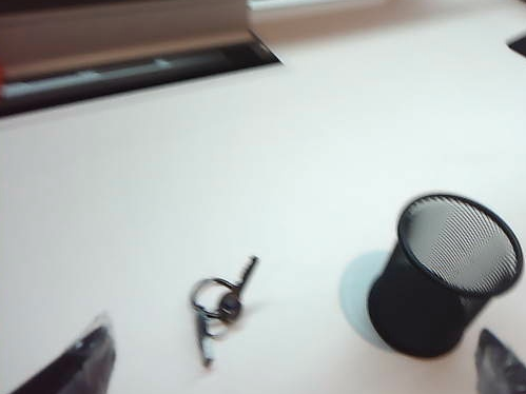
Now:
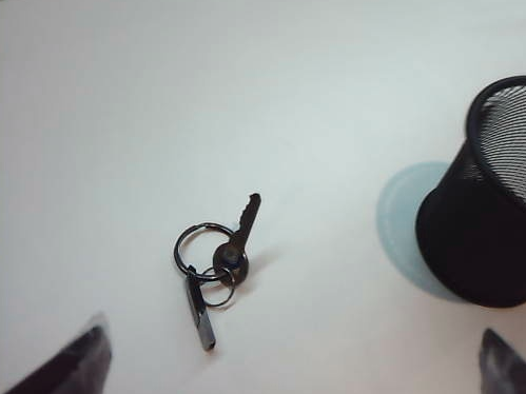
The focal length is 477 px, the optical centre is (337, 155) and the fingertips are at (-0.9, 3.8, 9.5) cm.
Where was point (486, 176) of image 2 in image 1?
[411, 259]
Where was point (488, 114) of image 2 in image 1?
[413, 217]
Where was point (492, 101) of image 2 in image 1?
[416, 208]
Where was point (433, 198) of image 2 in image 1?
[379, 276]
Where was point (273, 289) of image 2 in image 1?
[257, 330]
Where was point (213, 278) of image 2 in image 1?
[215, 316]
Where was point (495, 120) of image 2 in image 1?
[418, 221]
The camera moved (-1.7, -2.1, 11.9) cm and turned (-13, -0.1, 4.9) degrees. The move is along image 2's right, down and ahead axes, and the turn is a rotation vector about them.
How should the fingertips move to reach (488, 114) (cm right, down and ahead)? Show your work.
In image 1: (413, 217)
Lens distortion: small
Without the rotation = (413, 217) rotated by (13, 0.1, -4.9) degrees = (414, 102)
Shift in x = 414 - 488 = -74 px
Pixels from centre = 414 - 337 = 77 px
Depth = (focal length · move right - pixels from centre · move ahead) / shift = (477 · (-1.7) - 77 · 11.9) / (-74) = (-810.9 - 916.3) / (-74) = -1727.2 / (-74) = 23.3 cm
Right of the camera = (x - centre x) · depth / focal length = (488 - 337) · 23.3 / 477 = 7.4 cm
Down from the camera = (y - centre y) · depth / focal length = (114 - 155) · 23.3 / 477 = -2.0 cm
Offset = (right, down, depth) - fingertips = (7.4, -2.0, 23.3) - (-0.9, 3.8, 9.5) = (8.3, -5.8, 13.8) cm
Between the fingers? no
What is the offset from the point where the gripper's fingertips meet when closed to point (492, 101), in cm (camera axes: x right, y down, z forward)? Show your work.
In image 1: (416, 208)
Lens distortion: small
Without the rotation = (416, 208) rotated by (13, 0.1, -4.9) degrees = (417, 92)
Shift in x = 417 - 492 = -75 px
Pixels from centre = 417 - 337 = 80 px
Depth = (focal length · move right - pixels from centre · move ahead) / shift = (477 · (-1.7) - 80 · 11.9) / (-75) = (-810.9 - 952) / (-75) = -1762.9 / (-75) = 23.5 cm
Right of the camera = (x - centre x) · depth / focal length = (492 - 337) · 23.5 / 477 = 7.6 cm
Down from the camera = (y - centre y) · depth / focal length = (101 - 155) · 23.5 / 477 = -2.7 cm
Offset = (right, down, depth) - fingertips = (7.6, -2.7, 23.5) - (-0.9, 3.8, 9.5) = (8.5, -6.5, 14.0) cm
Between the fingers? no
